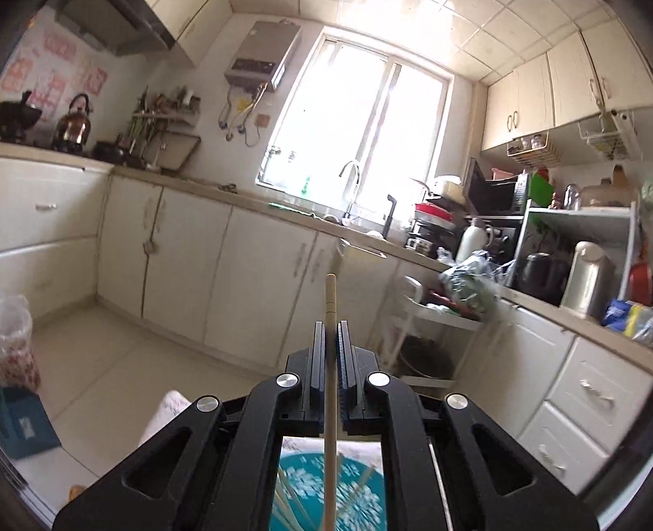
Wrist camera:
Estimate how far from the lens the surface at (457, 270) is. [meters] Roughly 0.916 meters.
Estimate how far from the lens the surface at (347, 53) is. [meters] Roughly 1.471 meters.
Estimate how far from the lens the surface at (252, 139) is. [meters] Roughly 1.456 meters.
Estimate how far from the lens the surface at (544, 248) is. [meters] Roughly 1.004 meters.
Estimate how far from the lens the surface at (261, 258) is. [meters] Roughly 1.042 meters.
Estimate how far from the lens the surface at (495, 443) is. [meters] Roughly 0.043 meters.
